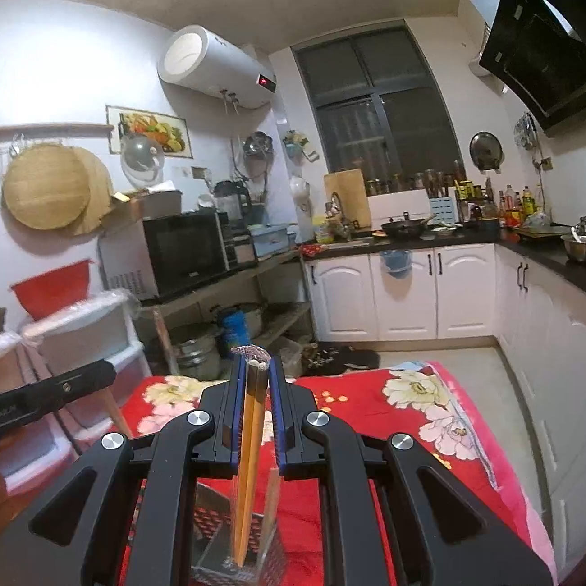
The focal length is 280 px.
> Quick one: is the microwave @ [160, 259] under 380 mm wide?
Yep.
> Camera-to-microwave @ [160, 259] range in mm? Tell me briefly.
Estimated at 861 mm.
